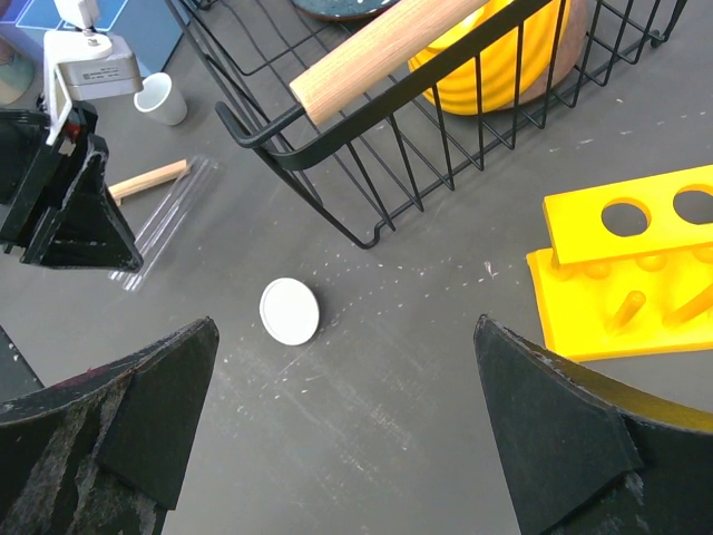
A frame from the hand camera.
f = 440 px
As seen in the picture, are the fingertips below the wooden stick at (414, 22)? Yes.
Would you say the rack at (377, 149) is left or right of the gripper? I'm going with right.
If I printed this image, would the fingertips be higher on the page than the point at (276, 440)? Yes.
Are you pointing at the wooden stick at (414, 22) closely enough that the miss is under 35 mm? No
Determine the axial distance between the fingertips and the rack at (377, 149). It's 0.241 m.
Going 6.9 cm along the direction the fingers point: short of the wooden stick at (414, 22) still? Yes
